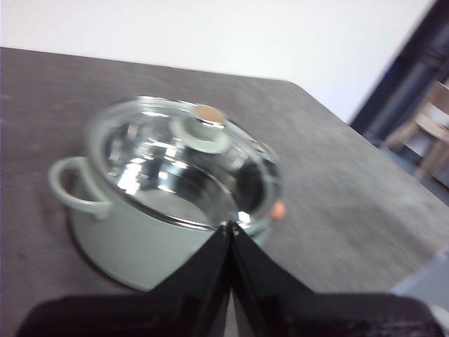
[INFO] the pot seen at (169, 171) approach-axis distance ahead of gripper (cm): 32.3
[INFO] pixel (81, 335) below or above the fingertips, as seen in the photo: below
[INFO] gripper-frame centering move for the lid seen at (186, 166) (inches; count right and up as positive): -2.5, -3.5
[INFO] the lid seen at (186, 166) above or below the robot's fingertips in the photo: above
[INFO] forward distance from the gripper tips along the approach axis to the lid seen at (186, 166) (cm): 32.1
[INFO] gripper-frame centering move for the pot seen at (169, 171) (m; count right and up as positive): -0.089, -0.096
